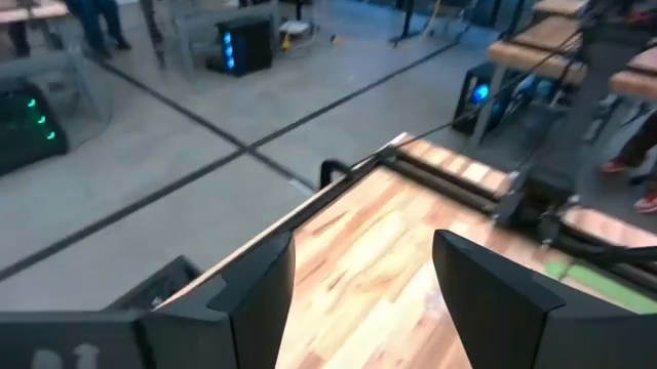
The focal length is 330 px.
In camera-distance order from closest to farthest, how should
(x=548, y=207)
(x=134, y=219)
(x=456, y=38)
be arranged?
(x=548, y=207), (x=134, y=219), (x=456, y=38)

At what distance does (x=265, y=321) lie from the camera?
0.249ft

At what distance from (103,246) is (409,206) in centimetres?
165.4

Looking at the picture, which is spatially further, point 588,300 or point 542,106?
point 542,106

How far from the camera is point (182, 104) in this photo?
9.429 feet

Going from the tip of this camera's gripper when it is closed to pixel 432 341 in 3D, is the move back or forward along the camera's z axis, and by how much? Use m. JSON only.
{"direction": "forward", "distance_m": 0.412}

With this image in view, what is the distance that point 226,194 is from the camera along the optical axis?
199.6cm

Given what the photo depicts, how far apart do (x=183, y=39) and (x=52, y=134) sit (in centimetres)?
135.2

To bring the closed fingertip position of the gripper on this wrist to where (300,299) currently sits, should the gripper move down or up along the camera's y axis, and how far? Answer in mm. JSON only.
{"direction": "down", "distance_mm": 174}

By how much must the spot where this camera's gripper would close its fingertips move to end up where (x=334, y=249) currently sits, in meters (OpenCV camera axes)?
(-0.006, 0.104, 0.548)

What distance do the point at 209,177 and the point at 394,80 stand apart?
215.3 cm

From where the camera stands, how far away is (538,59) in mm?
1588

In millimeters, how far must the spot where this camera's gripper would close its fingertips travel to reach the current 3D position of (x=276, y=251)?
33

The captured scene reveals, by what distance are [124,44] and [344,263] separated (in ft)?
14.25

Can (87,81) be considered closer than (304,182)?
No

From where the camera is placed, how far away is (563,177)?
2.005 feet

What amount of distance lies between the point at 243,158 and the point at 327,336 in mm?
1903

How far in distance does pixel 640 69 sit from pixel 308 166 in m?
1.75

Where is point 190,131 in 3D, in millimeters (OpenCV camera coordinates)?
(-1084, -428, 2539)

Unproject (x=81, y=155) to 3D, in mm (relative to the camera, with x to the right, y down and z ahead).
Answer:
(-1739, -224, 2285)

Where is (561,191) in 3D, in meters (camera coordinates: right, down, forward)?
(0.426, 0.007, 0.612)

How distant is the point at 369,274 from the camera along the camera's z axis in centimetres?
61.8

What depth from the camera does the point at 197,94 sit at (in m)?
3.02

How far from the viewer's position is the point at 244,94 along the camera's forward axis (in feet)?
9.89

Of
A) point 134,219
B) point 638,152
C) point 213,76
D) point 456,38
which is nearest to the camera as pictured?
point 134,219

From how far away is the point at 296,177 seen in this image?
212.7 centimetres

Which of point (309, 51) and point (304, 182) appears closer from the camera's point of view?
point (304, 182)
